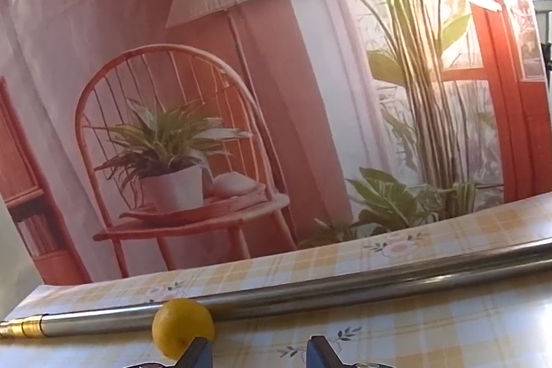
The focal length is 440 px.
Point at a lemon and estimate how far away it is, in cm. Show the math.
Position in the image: (178, 321)
Edges: (153, 339), (208, 311)
Size in the image = sqrt((208 - 153)**2 + (339 - 311)**2) = 62 px
True size ~ 5.4 cm
Distance = focal length * true size / size in the image = 440 * 5.4 / 62 = 38.3 cm
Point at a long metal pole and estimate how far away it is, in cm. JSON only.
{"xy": [442, 274], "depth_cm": 34.2}
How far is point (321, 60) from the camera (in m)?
0.67
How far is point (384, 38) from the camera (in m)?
0.62
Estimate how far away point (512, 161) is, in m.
0.64
